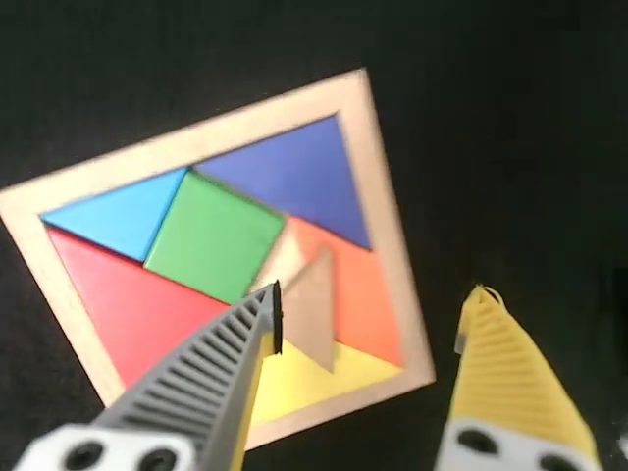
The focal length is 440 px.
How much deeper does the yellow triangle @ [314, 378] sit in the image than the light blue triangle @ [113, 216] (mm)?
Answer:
My estimate is 27 mm.
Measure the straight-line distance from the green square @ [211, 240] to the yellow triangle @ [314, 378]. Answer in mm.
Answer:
I get 68 mm.
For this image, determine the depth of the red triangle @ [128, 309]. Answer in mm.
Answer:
I'd estimate 155 mm.
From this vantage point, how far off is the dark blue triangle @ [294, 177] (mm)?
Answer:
Its depth is about 152 mm.
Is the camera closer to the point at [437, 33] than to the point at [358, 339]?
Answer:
yes
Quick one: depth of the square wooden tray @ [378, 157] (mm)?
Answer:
Its depth is about 153 mm.
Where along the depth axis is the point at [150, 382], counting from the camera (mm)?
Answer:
It's roughly 90 mm from the lens.
